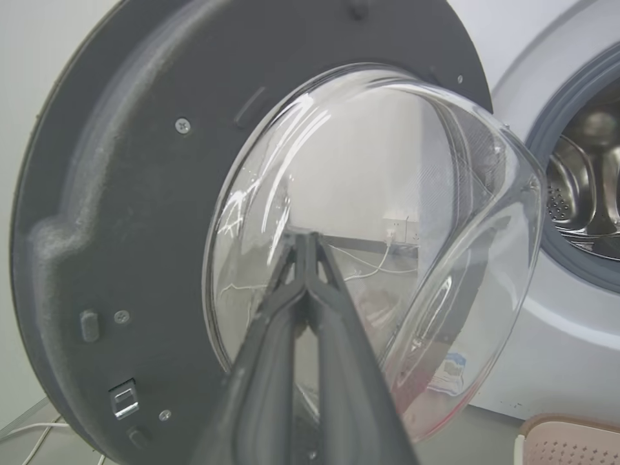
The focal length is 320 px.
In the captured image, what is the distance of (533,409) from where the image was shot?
1.784 feet

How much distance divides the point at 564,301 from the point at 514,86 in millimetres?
322

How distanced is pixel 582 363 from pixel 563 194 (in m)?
0.396

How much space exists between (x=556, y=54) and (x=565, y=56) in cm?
1.0

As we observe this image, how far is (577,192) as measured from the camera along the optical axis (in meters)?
0.697

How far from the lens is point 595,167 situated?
66.4cm

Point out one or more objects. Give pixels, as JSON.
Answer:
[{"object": "door", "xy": [113, 214]}]

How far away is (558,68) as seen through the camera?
1.188ft

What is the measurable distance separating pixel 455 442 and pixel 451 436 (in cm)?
1.1

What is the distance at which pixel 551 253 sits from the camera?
44.9cm

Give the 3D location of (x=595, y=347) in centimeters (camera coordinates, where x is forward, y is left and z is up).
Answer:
(45.0, -41.7, -16.8)

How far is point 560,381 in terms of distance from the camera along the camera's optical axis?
498 mm

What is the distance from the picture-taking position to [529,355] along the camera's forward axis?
50.5 centimetres

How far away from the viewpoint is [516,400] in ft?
1.816

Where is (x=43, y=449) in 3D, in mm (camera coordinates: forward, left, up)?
(682, 592, -484)

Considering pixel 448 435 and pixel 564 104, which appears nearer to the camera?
pixel 564 104
